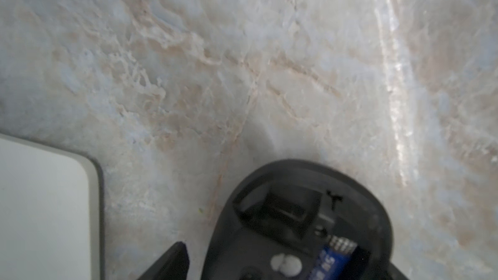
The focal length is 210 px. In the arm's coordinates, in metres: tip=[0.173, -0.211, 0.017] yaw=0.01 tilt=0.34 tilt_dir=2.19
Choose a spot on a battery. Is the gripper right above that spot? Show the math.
Battery: pixel (333, 258)
Spot straight below the gripper: (273, 249)
Offset right in the image ≈ 0.023 m
Offset up in the image ≈ 0.017 m, after correcting for the viewing angle (in raw pixels, the point is below the landing spot)
Image right, in the arm's axes = (cos(yaw), sin(yaw)) = (cos(0.01), sin(0.01)) = (1.000, 0.010)
Image up, in the arm's axes = (-sin(yaw), cos(yaw)) = (-0.010, 1.000)
Move = offset right × image right + offset up × image up = 0.023 × (1.000, 0.010) + 0.017 × (-0.010, 1.000) = (0.023, 0.017) m
Goal = tip + move = (0.173, -0.211) + (0.023, 0.017) = (0.196, -0.194) m
Distance to move = √(0.023² + 0.017²) = 0.029 m
Lined up (within 0.02 m)? 0.029 ≥ 0.02, so no
